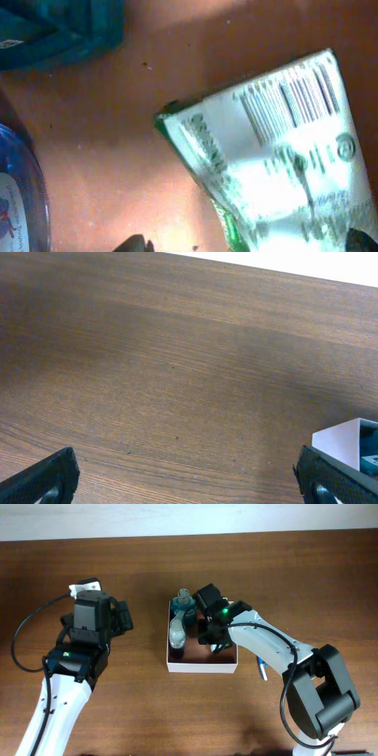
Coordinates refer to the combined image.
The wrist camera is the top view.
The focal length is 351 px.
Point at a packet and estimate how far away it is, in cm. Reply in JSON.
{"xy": [285, 170], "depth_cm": 9.8}
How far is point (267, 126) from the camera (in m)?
0.096
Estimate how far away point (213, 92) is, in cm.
9.7
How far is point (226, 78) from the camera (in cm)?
13.0
